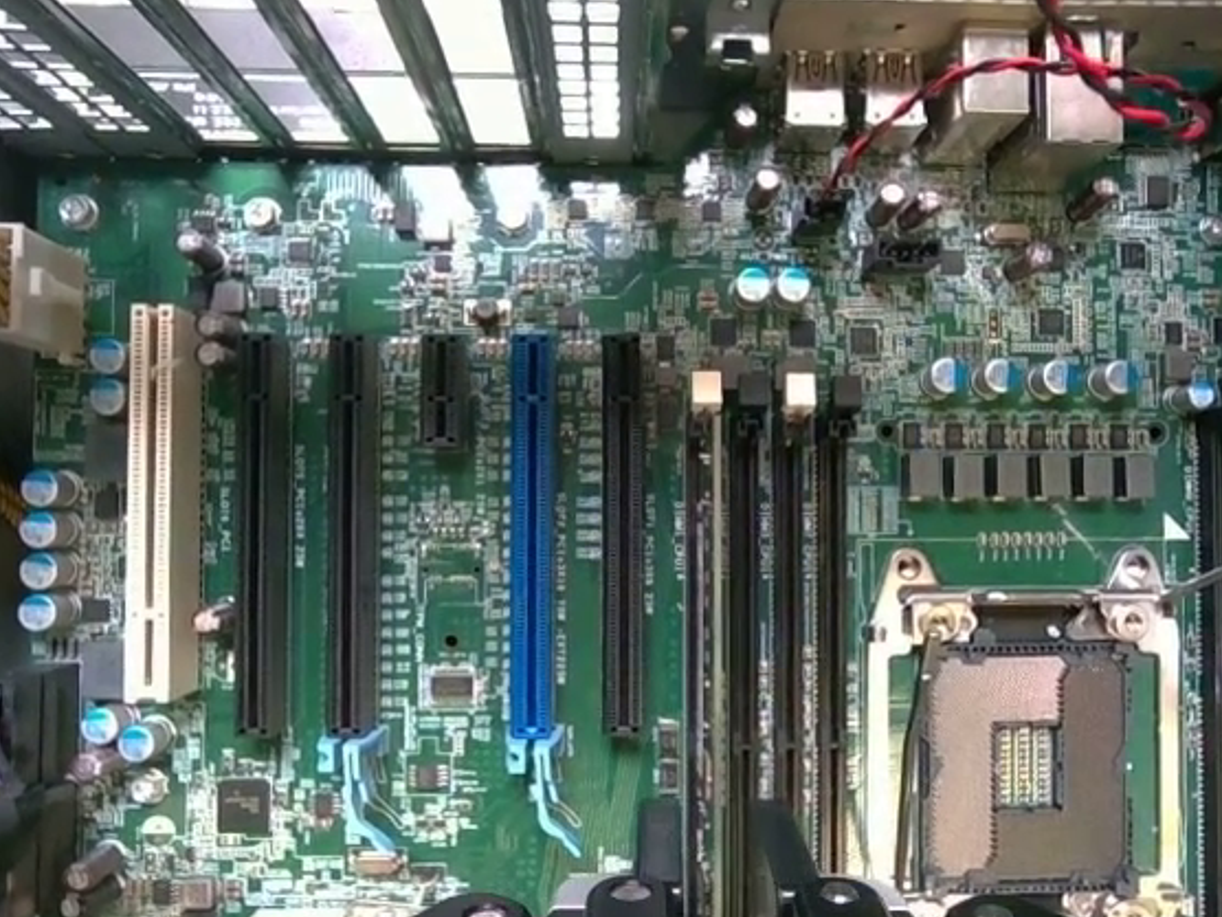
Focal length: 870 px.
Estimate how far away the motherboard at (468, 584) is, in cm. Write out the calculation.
Physical size ≈ 26.3 cm
Edges: (42, 588), (1178, 579)
Apparent size = √((1178 - 42)² + (588 - 579)²) = 1136 px
Depth = focal length · physical size / apparent size = 870 · 26.3 / 1136 = 20.1 cm
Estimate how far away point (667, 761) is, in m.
0.201
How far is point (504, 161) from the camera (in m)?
0.203
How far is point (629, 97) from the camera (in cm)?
17.5
